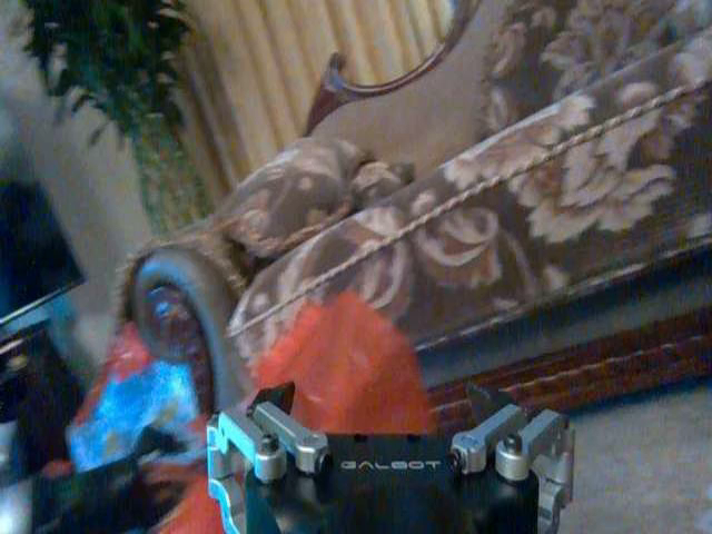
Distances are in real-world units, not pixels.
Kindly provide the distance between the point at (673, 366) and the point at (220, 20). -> approximately 96.5 in
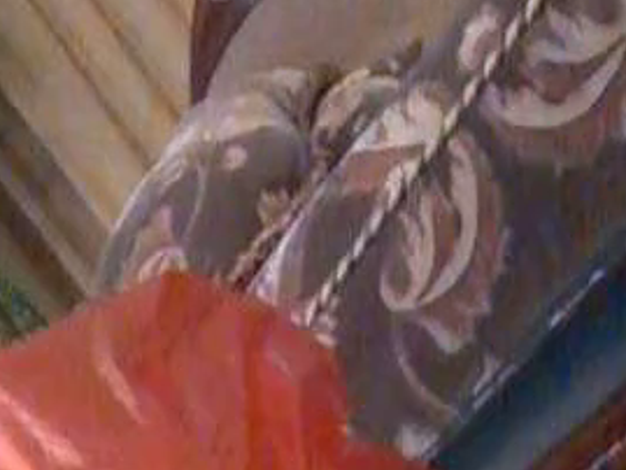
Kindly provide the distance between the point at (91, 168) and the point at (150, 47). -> approximately 14.5 in
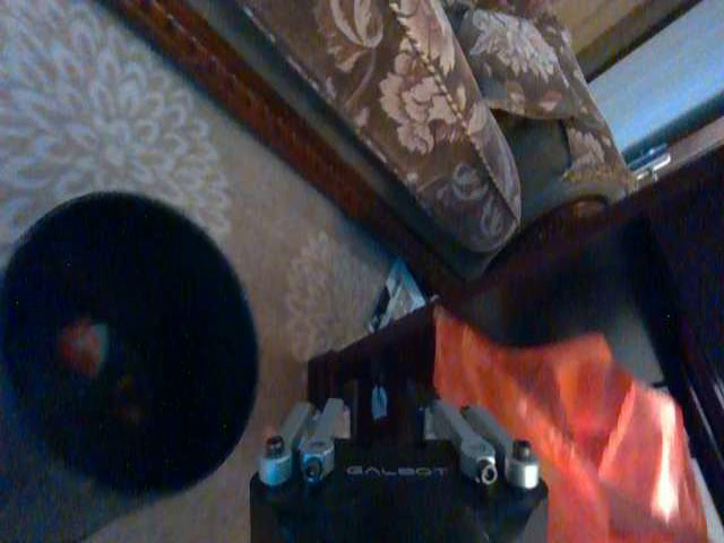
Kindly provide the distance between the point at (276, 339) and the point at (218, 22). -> approximately 18.4 in
